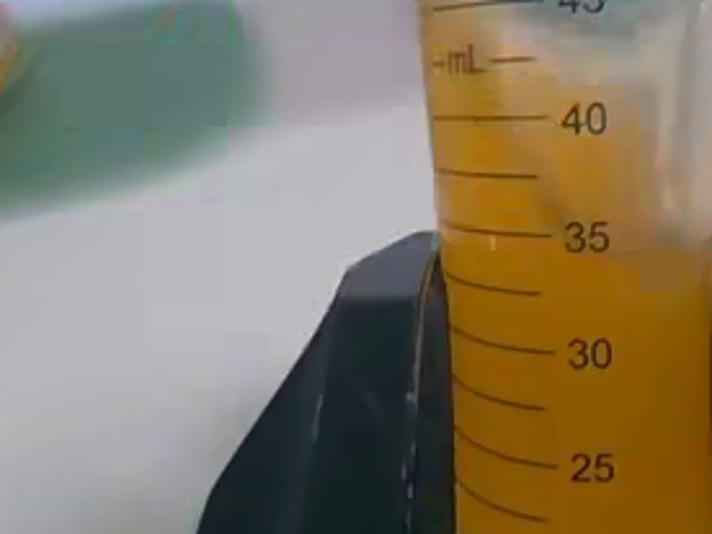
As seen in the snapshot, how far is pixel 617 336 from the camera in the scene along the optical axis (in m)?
0.08

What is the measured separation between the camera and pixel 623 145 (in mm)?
80

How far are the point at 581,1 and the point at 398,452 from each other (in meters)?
0.04

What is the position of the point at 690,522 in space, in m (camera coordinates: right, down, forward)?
(0.029, 0.023, 0.089)

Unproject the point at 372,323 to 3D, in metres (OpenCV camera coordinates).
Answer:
(0.001, 0.004, 0.081)

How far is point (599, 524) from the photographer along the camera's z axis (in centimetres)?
8.8

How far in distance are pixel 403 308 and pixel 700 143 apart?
29mm

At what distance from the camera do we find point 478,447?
0.303 ft

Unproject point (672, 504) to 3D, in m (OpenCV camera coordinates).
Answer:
(0.027, 0.021, 0.088)

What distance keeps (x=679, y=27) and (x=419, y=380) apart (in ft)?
0.12

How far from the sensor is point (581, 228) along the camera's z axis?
82 millimetres

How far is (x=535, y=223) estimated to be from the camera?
0.272ft

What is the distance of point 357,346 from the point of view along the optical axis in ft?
0.26

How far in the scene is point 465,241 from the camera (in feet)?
0.29

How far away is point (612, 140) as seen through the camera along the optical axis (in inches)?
3.14
